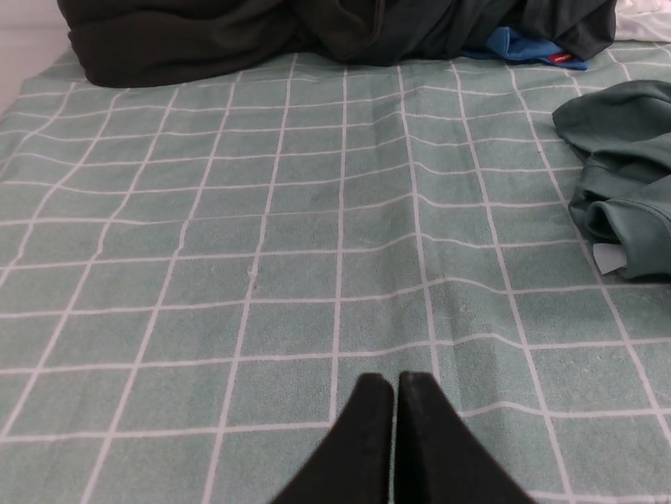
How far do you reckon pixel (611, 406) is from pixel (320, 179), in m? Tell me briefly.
Pixel (320, 179) lies at a distance from pixel (611, 406) of about 0.237 meters.
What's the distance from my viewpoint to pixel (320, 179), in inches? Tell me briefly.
The z-distance from the camera to pixel (320, 179) is 16.8 inches.
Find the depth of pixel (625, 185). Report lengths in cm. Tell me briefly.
Along the camera's viewing axis, pixel (625, 185) is 36.5 centimeters out.
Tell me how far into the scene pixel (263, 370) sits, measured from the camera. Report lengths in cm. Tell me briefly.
The distance from the camera to pixel (263, 370) is 29.6 centimeters.
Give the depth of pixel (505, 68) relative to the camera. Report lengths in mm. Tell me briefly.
The z-distance from the camera to pixel (505, 68) is 542 millimeters.
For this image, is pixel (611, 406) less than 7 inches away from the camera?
no
